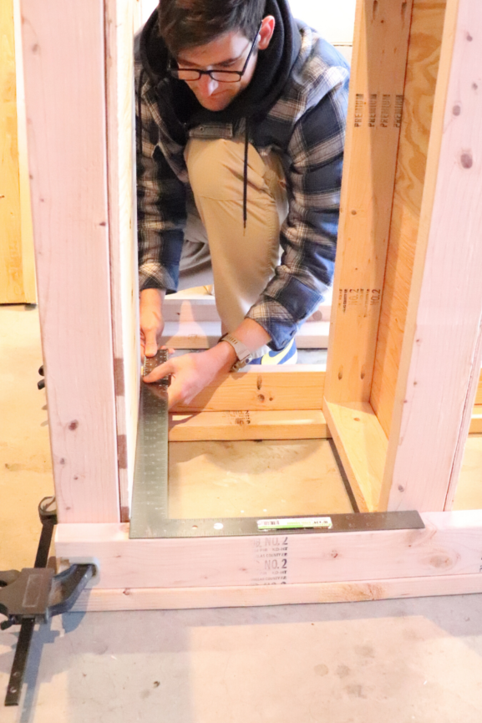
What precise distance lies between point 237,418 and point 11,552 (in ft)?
1.76

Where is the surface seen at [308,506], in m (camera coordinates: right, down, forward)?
(0.13, 0.28, 1.28)

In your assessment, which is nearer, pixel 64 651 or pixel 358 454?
pixel 64 651

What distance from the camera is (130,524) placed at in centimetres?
102

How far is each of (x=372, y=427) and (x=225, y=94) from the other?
73cm

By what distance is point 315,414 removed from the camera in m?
1.50

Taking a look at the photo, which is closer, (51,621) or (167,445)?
(51,621)

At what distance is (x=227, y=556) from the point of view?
102 cm

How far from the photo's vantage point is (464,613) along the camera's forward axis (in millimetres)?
1071

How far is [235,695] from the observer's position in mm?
923

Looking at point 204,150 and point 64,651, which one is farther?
point 204,150

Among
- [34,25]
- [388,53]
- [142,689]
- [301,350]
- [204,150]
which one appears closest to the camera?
[34,25]

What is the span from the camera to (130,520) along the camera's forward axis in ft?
3.38

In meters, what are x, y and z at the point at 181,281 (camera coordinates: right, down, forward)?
(-0.17, -0.23, 1.92)

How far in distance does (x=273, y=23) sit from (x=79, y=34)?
1.99ft

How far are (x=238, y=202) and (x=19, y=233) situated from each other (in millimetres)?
969

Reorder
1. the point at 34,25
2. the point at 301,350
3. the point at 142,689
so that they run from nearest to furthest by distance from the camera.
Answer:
the point at 34,25 < the point at 142,689 < the point at 301,350

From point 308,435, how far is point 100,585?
1.98 ft

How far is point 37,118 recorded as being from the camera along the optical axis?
776mm

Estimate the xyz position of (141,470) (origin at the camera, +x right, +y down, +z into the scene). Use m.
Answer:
(-0.17, 0.19, 1.16)

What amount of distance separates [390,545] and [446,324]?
1.17 ft

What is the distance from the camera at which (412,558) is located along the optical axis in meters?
1.07

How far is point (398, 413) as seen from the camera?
1011 mm
